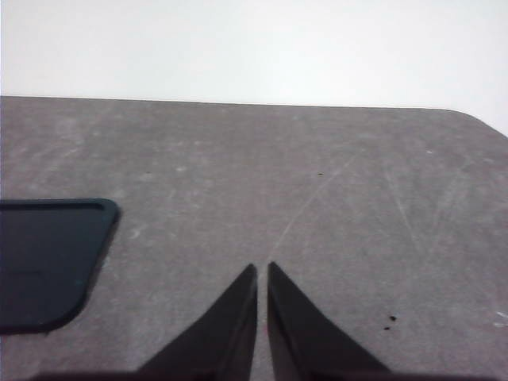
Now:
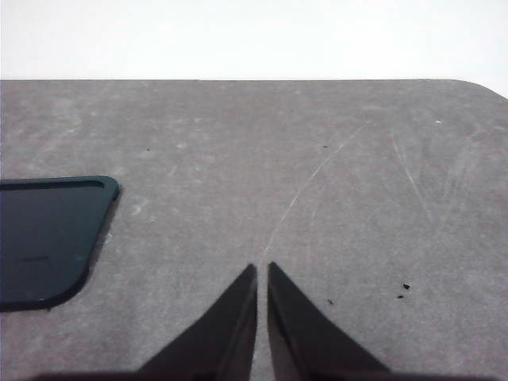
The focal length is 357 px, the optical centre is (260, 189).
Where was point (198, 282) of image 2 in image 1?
[192, 309]
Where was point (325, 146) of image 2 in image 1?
[320, 173]
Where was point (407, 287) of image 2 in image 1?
[394, 319]
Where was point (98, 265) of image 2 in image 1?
[96, 289]
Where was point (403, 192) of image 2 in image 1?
[393, 222]
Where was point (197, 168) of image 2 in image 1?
[195, 193]
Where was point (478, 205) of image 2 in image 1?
[465, 238]
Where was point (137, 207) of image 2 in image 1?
[136, 231]
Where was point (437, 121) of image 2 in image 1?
[429, 152]
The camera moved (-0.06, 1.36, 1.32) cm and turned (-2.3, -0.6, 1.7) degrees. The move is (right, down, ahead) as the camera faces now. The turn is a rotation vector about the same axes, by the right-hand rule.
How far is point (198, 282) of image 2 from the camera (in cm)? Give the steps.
In image 1: (192, 309)
Lens distortion: small
With the camera's turn undone = (192, 309) rotated by (2.3, 0.6, -1.7) degrees = (200, 295)
Shift in y = 295 - 282 = 13 px
Pixels from centre = 295 - 189 = 106 px
Depth = (focal length * move down - pixels from centre * move ahead) / shift = (357 * 1.36 - 106 * 1.32) / 13 = (485.52 - 139.92) / 13 = 345.6 / 13 = 26.6 cm
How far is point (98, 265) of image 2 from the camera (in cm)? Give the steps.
In image 1: (96, 289)
Lens distortion: small
With the camera's turn undone = (96, 289) rotated by (2.3, 0.6, -1.7) degrees = (105, 278)
Shift in y = 278 - 265 = 13 px
Pixels from centre = 278 - 189 = 89 px
Depth = (focal length * move down - pixels from centre * move ahead) / shift = (357 * 1.36 - 89 * 1.32) / 13 = (485.52 - 117.48) / 13 = 368.04 / 13 = 28.3 cm
